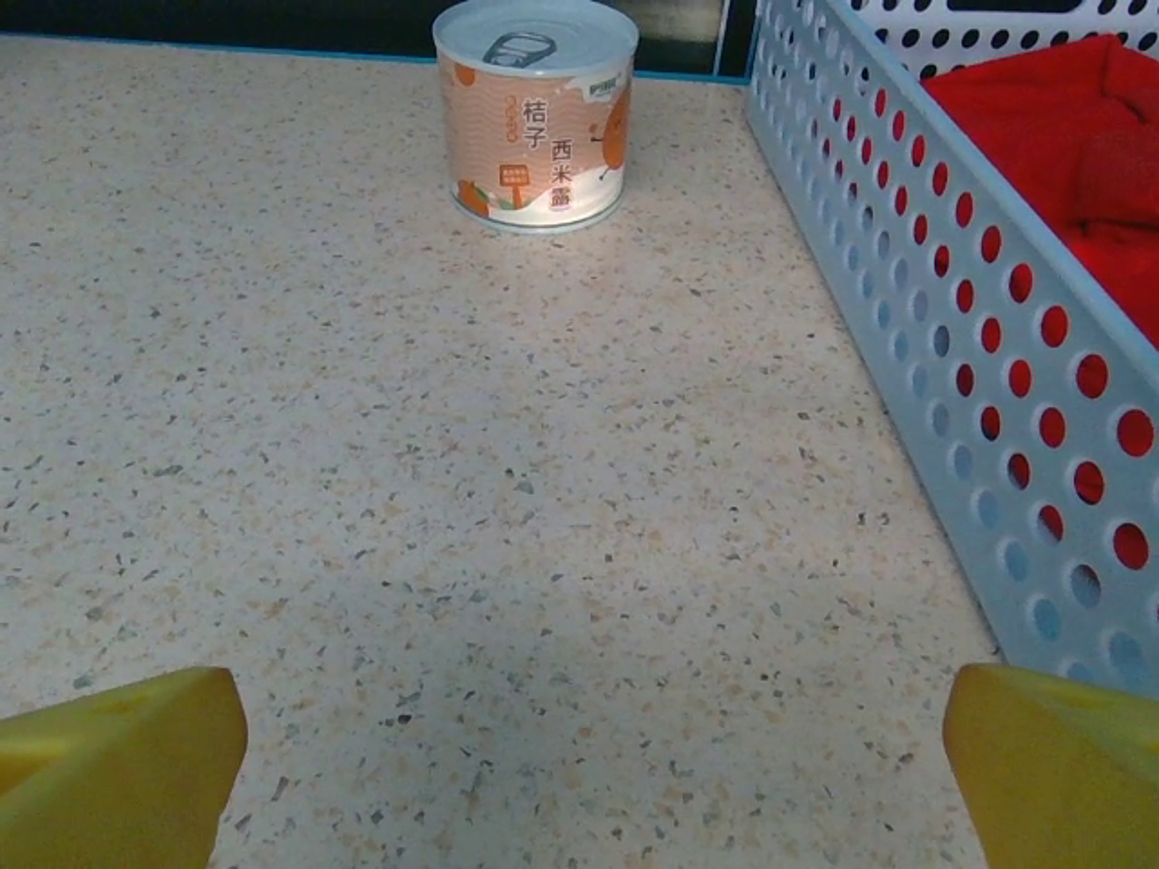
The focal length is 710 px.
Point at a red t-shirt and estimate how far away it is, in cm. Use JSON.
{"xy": [1069, 136], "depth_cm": 28.5}
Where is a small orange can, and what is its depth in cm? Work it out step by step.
Position in the image: (536, 113)
Opposite edges: (444, 115), (627, 115)
Span in pixels = 627 - 444 = 183 px
Actual span ≈ 6.8 cm
Distance = focal length * actual span / span in pixels = 710 * 6.8 / 183 = 26.4 cm
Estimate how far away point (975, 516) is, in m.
0.18
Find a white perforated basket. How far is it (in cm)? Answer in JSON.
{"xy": [960, 308], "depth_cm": 18.0}
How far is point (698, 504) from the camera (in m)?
0.20
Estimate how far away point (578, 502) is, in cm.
19.8
